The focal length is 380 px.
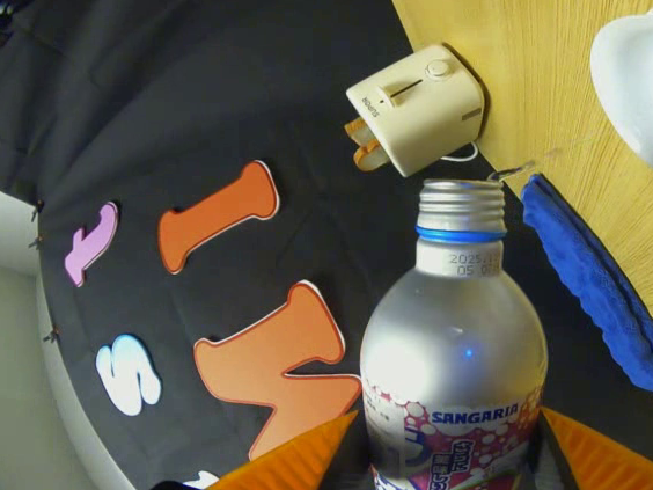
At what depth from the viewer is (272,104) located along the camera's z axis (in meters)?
0.63

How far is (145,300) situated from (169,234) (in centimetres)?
20.6

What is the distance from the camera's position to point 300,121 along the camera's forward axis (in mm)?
635

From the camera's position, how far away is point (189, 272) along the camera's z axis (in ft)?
2.57

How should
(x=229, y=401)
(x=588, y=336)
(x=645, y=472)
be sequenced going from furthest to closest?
(x=229, y=401) > (x=588, y=336) > (x=645, y=472)

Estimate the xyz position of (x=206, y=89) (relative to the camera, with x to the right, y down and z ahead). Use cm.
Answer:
(-25.3, -33.1, 63.7)

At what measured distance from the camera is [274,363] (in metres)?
0.61

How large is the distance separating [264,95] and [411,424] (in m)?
0.66

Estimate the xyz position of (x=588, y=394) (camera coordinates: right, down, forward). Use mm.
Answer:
(366, 251, 396)

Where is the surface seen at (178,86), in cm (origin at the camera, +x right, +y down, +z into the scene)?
(-31.9, -34.9, 63.9)

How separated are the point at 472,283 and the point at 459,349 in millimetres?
22

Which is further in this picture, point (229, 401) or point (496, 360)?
point (229, 401)

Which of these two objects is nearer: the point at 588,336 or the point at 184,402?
the point at 588,336

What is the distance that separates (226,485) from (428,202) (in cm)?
11.5

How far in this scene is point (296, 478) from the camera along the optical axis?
0.301 feet

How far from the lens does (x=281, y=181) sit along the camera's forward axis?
68.2cm

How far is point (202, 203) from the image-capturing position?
735 mm

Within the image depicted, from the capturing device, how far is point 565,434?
90 millimetres

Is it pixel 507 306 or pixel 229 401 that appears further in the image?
pixel 229 401

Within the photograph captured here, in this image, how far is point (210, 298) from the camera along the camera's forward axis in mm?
731

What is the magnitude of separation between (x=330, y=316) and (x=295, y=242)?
17.7 cm

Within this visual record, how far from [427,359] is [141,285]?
0.91m

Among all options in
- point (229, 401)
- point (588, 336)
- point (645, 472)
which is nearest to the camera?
point (645, 472)
